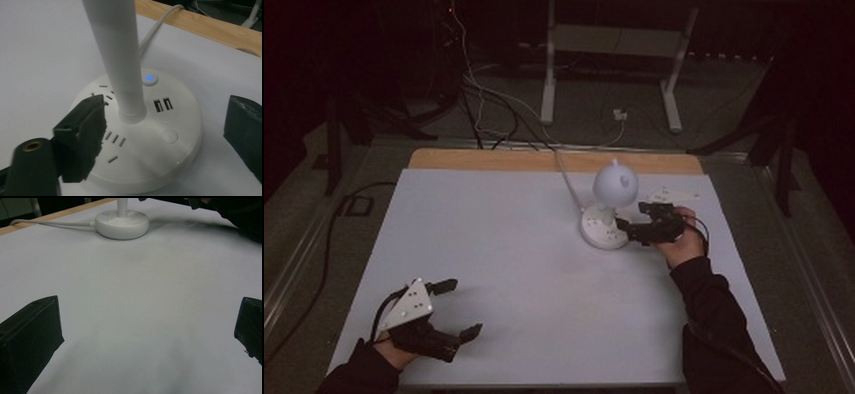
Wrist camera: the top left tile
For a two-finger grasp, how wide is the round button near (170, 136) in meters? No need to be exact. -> The span of the round button near (170, 136) from edge to edge is 0.01 meters.
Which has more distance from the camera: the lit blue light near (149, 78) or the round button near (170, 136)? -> Of the round button near (170, 136) and the lit blue light near (149, 78), the more distant from the viewpoint is the lit blue light.
